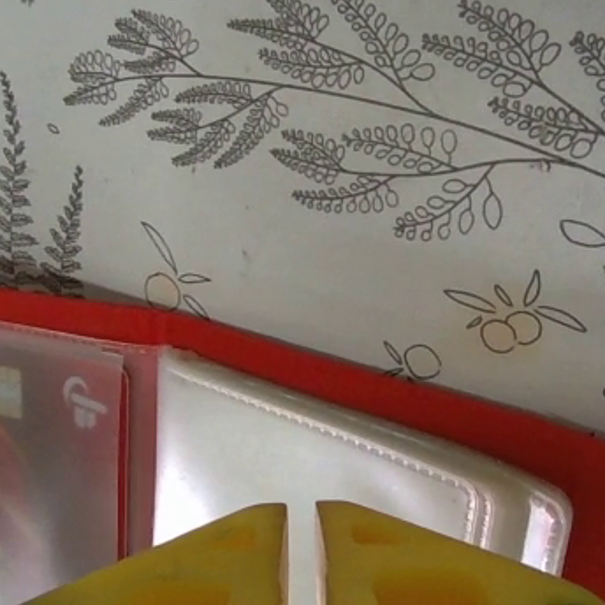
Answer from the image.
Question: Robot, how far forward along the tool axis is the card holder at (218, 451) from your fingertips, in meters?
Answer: 0.029 meters.

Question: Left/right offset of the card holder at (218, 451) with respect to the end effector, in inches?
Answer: 0.6 inches to the left.

